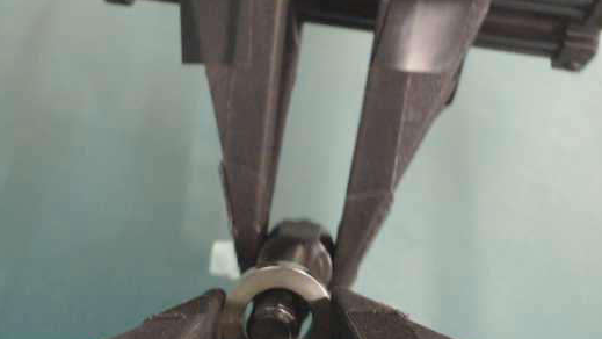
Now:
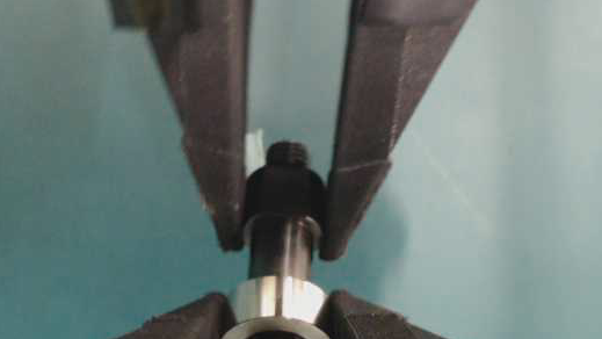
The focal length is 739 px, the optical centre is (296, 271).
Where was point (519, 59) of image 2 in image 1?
[463, 205]
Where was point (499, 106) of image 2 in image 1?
[446, 239]
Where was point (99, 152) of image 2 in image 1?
[90, 227]
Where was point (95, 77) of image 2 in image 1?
[96, 165]
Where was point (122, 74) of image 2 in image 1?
[121, 167]
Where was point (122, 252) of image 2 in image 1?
[100, 315]
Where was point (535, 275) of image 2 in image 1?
out of view
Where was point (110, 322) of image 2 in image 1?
out of view
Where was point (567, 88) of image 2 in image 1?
[503, 233]
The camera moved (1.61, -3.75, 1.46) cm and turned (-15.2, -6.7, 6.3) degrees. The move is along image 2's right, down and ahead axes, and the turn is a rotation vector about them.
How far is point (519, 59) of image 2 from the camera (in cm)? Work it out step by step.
In image 1: (463, 205)
Lens distortion: small
With the camera's turn undone = (463, 205) rotated by (15.2, 6.7, -6.3) degrees = (551, -34)
Parallax in y = -34 − 59 = -93 px
Pixels from centre = -34 − 271 = -305 px
Depth = (focal length × move down − pixels from centre × move ahead) / parallax = (739 × (-3.75) − (-305) × 1.46) / (-93) = (-2771.25 − (-445.3)) / (-93) = -2325.95 / (-93) = 25.0 cm
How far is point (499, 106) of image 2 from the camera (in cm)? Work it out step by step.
In image 1: (446, 239)
Lens distortion: small
With the camera's turn undone = (446, 239) rotated by (15.2, 6.7, -6.3) degrees = (533, 8)
Parallax in y = 8 − 106 = -98 px
Pixels from centre = 8 − 271 = -263 px
Depth = (focal length × move down − pixels from centre × move ahead) / parallax = (739 × (-3.75) − (-263) × 1.46) / (-98) = (-2771.25 − (-383.98)) / (-98) = -2387.27 / (-98) = 24.4 cm
